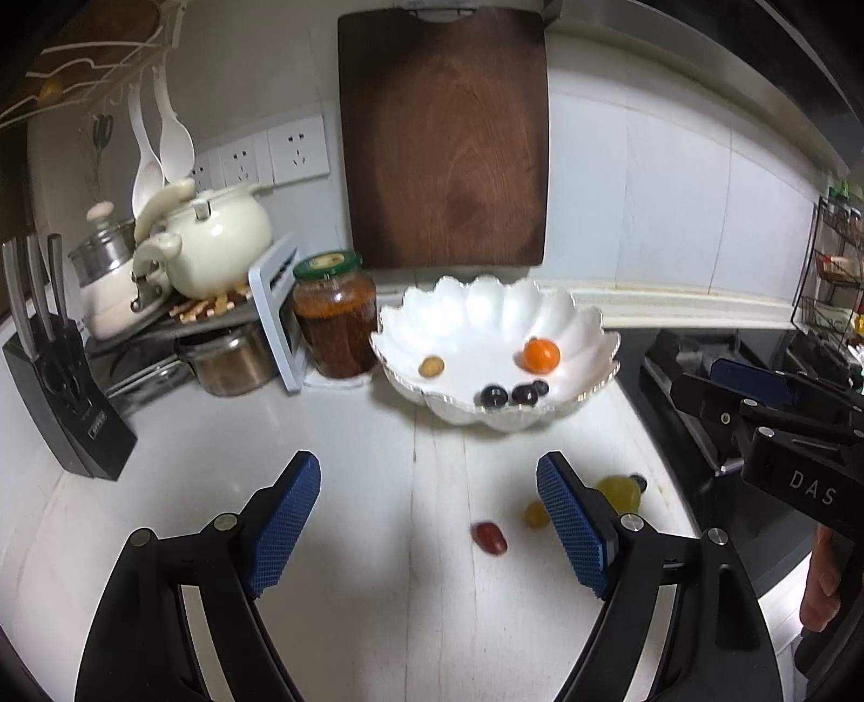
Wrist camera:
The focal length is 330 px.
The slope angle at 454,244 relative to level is 88 deg.
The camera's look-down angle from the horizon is 34 deg.
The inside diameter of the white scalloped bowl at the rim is 27.0 cm.
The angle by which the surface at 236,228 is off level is 80 deg.
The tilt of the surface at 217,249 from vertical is 4 deg.
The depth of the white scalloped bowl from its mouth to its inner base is 6.1 cm.
